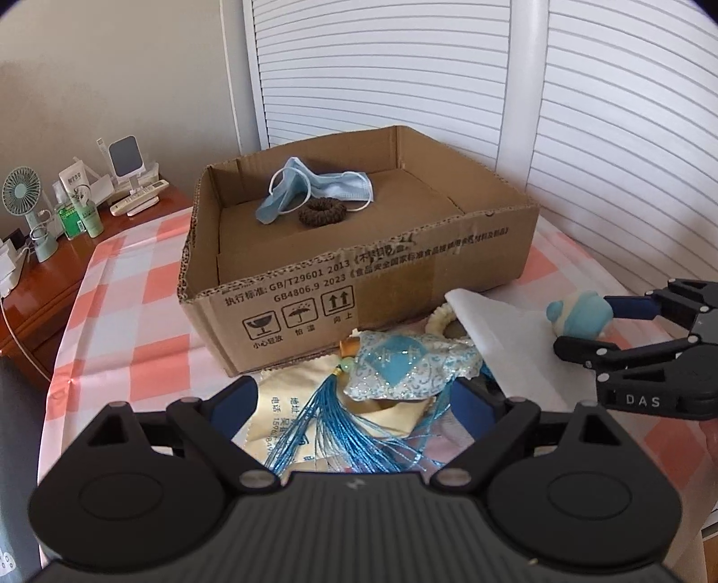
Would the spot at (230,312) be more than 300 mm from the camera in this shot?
no
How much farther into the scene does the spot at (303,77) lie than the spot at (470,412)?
535 mm
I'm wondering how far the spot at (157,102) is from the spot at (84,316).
714 mm
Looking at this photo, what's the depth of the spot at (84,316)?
264 mm
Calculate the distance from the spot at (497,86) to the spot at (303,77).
473 mm
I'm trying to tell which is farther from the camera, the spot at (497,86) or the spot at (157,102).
the spot at (157,102)
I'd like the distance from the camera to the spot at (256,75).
755 mm
